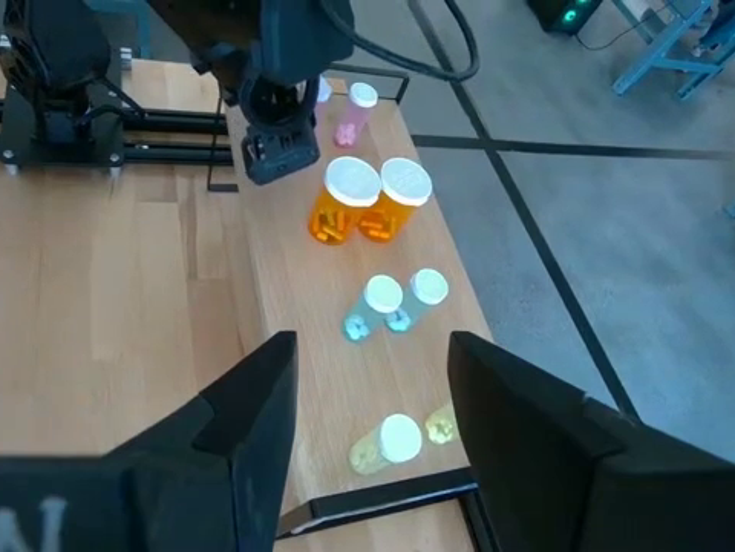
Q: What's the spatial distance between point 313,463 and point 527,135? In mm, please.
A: Around 2515 mm, point to point.
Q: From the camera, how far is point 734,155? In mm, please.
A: Estimated at 3198 mm.
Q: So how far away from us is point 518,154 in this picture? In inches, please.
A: 96 in.
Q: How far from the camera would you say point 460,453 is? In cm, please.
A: That's 37 cm.
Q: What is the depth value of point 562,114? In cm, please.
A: Close to 278 cm.
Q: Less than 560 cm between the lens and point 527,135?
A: Yes
